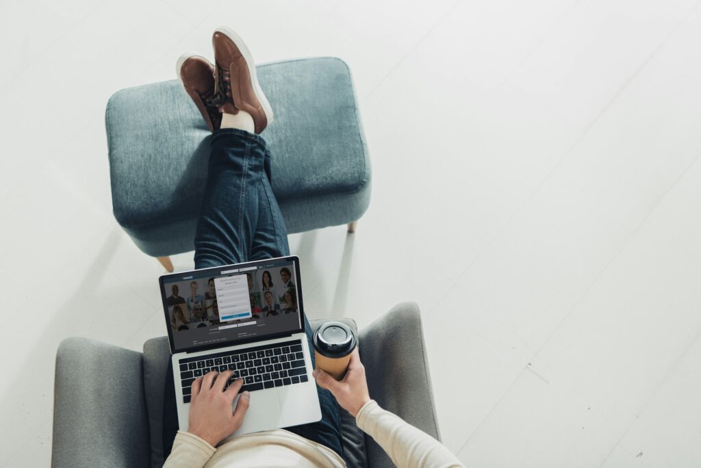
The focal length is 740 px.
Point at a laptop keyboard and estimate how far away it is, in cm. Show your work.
Location: (250, 367)
Endpoints: (181, 372), (304, 362)
Size in pixels = √((304 - 181)² + (372 - 362)²) = 123 px
True size ≈ 26.8 cm
Distance from the camera = focal length × true size / size in pixels = 740 × 26.8 / 123 = 161.2 cm
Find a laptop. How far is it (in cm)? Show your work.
Location: (243, 339)
Endpoints: (196, 269), (302, 422)
Size in pixels = √((302 - 196)² + (422 - 269)²) = 186 px
True size ≈ 39.7 cm
Distance from the camera = focal length × true size / size in pixels = 740 × 39.7 / 186 = 157.9 cm
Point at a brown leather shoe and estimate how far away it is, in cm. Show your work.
Location: (238, 79)
Endpoints: (217, 29), (259, 133)
Size in pixels = √((259 - 217)² + (133 - 29)²) = 112 px
True size ≈ 28.1 cm
Distance from the camera = focal length × true size / size in pixels = 740 × 28.1 / 112 = 185.7 cm
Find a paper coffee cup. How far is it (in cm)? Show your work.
Location: (333, 348)
Endpoints: (322, 387), (335, 321)
Size in pixels = √((335 - 322)² + (387 - 321)²) = 67 px
True size ≈ 12.5 cm
Distance from the camera = focal length × true size / size in pixels = 740 × 12.5 / 67 = 138.1 cm
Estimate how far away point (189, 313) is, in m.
1.57
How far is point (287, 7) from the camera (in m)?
2.44
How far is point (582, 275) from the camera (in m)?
2.17
